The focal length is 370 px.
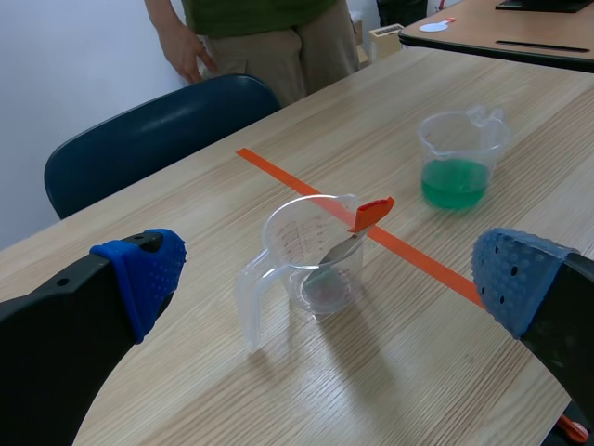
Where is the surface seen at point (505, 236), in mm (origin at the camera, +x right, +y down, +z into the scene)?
(53, 2, 94)

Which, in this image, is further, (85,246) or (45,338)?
(85,246)

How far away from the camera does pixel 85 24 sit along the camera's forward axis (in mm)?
1137

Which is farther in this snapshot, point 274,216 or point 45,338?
point 274,216

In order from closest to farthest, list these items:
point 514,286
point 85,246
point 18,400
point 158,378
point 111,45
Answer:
point 18,400
point 514,286
point 158,378
point 85,246
point 111,45

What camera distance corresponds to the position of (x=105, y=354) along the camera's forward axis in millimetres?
82

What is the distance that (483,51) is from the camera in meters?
0.778

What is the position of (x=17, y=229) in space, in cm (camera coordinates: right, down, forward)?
(-65.1, -0.2, 82.9)

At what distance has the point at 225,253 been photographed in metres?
0.439

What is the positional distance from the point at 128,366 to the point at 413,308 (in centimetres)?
27.7

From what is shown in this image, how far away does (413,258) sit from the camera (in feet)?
1.266

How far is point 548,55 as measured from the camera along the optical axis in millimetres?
702

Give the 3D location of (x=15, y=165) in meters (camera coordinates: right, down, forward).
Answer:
(-0.660, -0.150, 0.836)

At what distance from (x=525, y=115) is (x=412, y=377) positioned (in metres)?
0.471

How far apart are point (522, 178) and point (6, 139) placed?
3.363 ft

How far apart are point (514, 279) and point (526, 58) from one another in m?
0.831

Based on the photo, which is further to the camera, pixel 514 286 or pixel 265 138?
pixel 265 138

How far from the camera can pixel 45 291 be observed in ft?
0.226

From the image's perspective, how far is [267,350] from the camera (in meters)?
0.335

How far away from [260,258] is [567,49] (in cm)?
78.2

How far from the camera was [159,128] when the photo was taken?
633 millimetres

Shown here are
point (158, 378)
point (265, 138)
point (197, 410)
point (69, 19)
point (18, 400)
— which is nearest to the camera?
point (18, 400)

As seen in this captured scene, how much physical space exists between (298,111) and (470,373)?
21.16 inches
